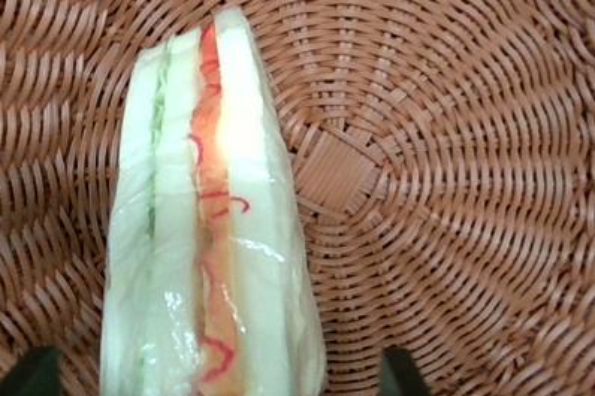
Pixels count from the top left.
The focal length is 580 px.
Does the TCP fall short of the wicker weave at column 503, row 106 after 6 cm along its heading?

yes

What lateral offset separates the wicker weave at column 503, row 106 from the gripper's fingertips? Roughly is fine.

The side offset from the fingertips to the wicker weave at column 503, row 106 works out to 11 cm right.

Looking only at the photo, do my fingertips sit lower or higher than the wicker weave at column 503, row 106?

In the photo, the fingertips appear lower than the wicker weave at column 503, row 106.

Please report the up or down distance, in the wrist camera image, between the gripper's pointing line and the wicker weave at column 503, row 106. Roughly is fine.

To line the gripper up with the wicker weave at column 503, row 106 in its own frame, it must move 7 cm up.

